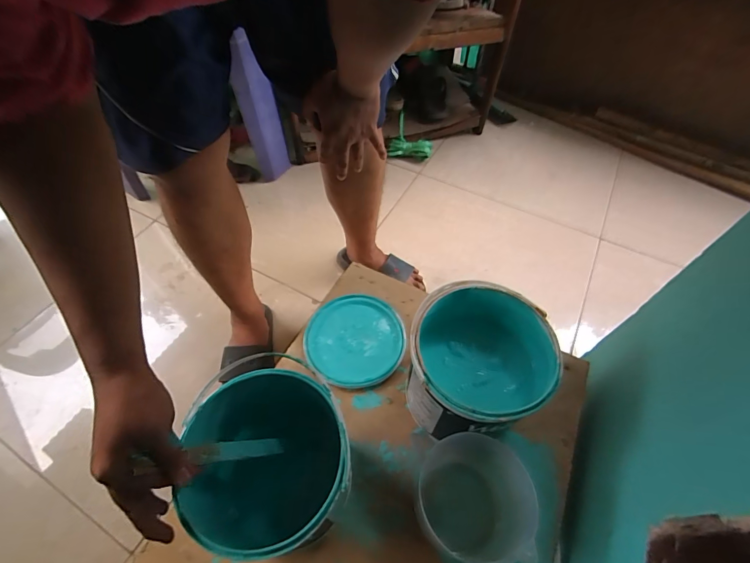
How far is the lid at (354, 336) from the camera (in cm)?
66.1
